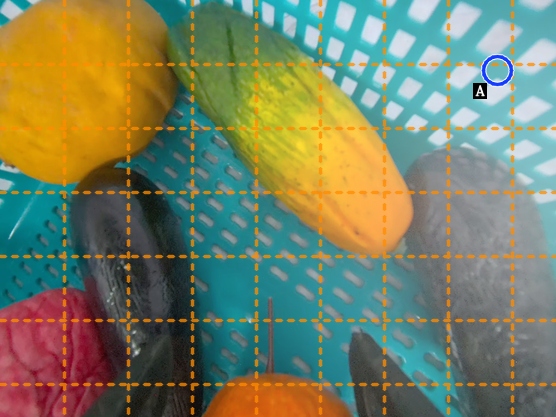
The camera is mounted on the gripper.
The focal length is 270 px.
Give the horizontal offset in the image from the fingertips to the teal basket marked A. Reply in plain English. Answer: Maybe 71 millimetres to the right.
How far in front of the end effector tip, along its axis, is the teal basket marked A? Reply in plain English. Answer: Approx. 22 millimetres.
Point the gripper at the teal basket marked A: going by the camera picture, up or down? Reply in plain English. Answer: Needs to go up.
